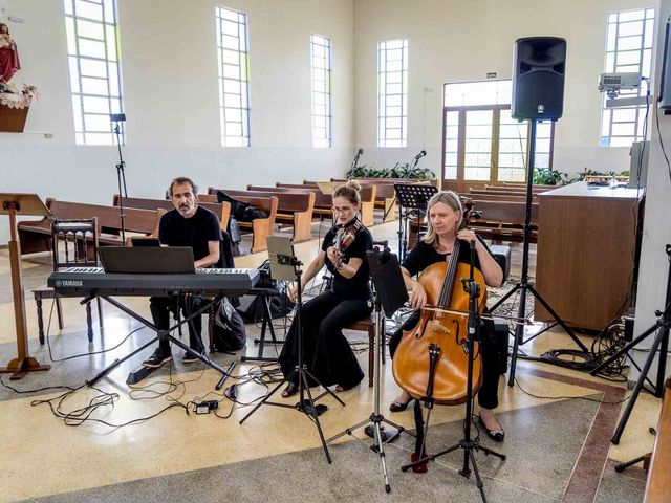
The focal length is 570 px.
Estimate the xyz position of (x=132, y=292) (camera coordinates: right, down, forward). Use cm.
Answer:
(-110, 22, 310)

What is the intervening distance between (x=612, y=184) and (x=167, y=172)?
806cm

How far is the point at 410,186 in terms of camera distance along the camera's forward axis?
4941 mm

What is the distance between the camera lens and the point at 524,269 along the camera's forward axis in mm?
3545

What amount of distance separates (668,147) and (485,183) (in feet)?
36.6

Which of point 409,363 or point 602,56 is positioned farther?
point 602,56

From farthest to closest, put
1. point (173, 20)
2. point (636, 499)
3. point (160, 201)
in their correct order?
point (173, 20)
point (160, 201)
point (636, 499)

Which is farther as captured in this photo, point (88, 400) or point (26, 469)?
point (88, 400)

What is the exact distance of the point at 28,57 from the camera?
8.45m

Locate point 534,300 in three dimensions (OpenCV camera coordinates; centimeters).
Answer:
(169, 41, 486)

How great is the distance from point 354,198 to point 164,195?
8.53 meters

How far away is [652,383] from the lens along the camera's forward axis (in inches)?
129

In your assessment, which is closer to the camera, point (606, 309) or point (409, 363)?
point (409, 363)

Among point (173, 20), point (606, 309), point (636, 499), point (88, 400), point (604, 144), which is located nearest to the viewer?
point (636, 499)

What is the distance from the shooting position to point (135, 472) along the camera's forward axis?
248cm

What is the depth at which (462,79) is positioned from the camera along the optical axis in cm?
1394

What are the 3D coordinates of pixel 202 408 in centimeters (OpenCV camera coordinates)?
(-70, 83, 304)

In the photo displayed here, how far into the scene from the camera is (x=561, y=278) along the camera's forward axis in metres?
4.20

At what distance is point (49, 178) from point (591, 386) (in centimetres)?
845

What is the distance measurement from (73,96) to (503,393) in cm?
855

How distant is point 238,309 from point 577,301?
256 cm

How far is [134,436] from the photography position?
9.15 ft

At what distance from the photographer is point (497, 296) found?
5387mm
